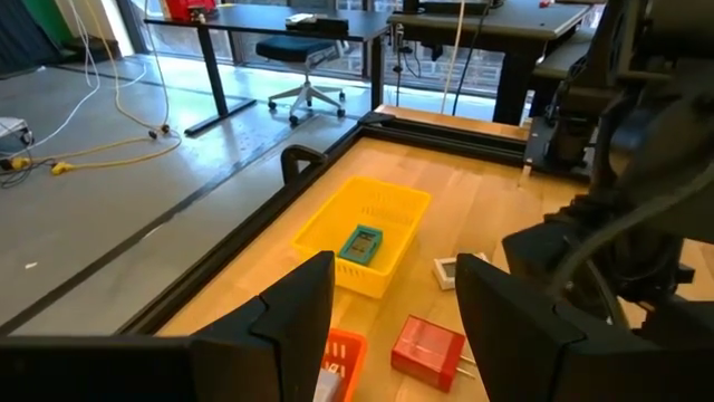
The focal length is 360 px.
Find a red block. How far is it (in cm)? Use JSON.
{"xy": [427, 347], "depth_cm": 31.7}
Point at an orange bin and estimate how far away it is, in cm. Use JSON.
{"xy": [346, 346], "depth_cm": 29.3}
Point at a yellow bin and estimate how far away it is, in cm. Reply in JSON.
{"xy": [383, 206], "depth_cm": 48.7}
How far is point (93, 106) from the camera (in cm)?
312.4
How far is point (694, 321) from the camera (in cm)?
18.7
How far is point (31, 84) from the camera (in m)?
3.552
